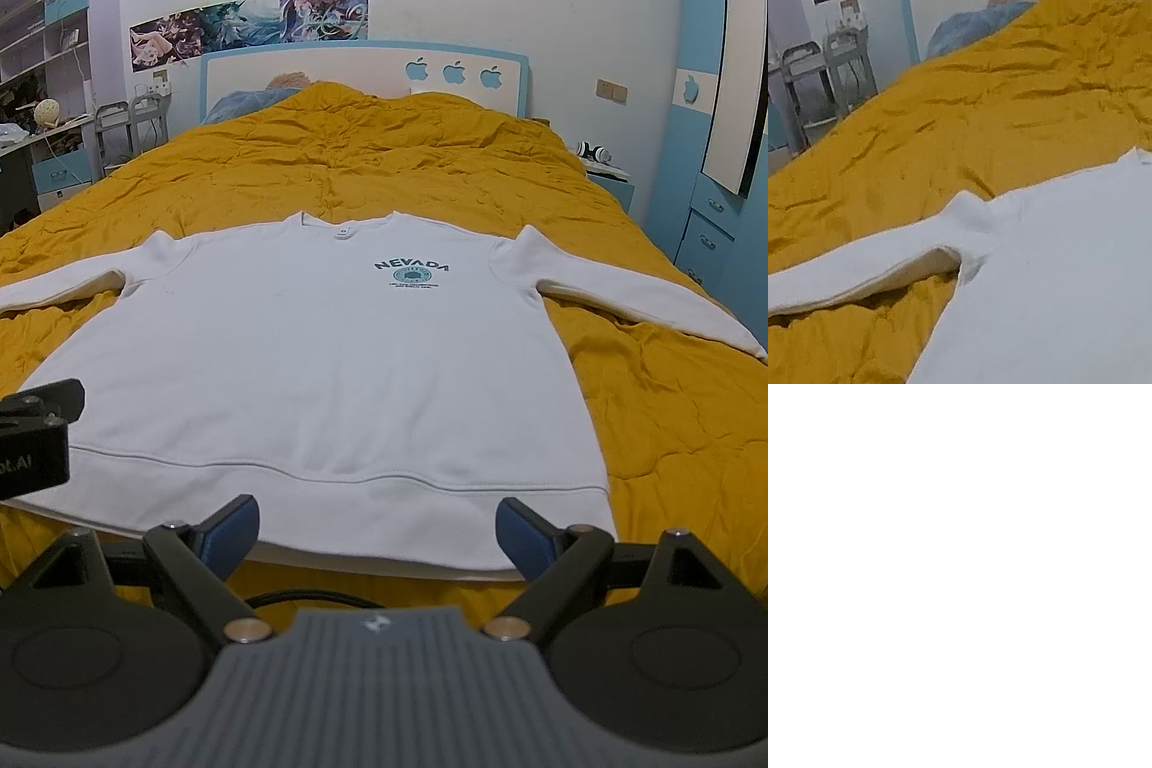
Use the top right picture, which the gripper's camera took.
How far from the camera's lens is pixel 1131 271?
0.430 metres

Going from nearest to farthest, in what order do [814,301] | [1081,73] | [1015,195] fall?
1. [814,301]
2. [1015,195]
3. [1081,73]

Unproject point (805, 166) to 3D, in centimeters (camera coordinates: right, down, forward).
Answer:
(-34.2, -6.2, 116.6)

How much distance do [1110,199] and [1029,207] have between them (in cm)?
9.7

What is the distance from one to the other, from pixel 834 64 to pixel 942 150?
47.09 inches

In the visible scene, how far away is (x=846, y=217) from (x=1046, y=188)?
1.001 ft

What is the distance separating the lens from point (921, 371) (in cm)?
36.5

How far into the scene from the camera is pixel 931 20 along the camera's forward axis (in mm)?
2218

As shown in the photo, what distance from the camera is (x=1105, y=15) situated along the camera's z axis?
1601 millimetres

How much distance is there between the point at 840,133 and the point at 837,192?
1.177 ft

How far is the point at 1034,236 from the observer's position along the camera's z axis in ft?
1.868

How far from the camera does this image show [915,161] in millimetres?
1017

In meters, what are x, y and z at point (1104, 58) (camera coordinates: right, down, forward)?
(0.400, -0.393, 1.506)

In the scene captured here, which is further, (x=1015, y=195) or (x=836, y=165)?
(x=836, y=165)

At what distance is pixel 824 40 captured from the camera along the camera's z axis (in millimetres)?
2018

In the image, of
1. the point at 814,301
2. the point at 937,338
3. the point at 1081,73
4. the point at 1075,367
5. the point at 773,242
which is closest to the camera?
the point at 1075,367

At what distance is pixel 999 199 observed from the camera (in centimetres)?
69.2

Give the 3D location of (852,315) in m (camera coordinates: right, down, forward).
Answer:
(-0.108, 0.116, 0.513)

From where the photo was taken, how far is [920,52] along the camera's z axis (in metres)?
2.275

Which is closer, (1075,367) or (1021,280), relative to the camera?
(1075,367)

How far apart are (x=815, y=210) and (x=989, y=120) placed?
0.462 meters

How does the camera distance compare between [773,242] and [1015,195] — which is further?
[773,242]

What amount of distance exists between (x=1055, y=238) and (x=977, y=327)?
0.171 metres
